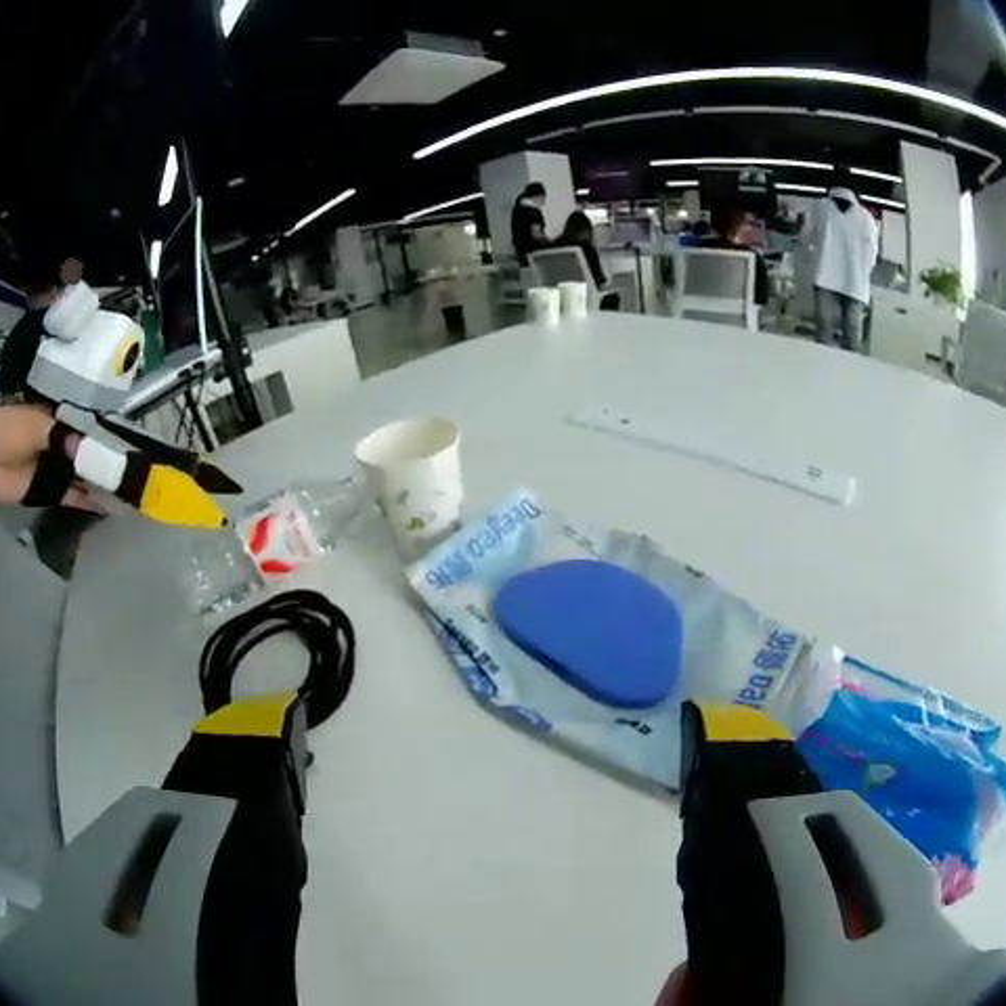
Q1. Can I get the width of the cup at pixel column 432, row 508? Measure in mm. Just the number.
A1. 57

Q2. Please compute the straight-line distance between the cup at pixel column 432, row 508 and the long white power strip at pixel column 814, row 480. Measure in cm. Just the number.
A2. 30.8

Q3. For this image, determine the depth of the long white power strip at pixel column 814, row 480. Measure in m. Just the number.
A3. 0.297

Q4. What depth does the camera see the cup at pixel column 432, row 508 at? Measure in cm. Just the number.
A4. 27.0

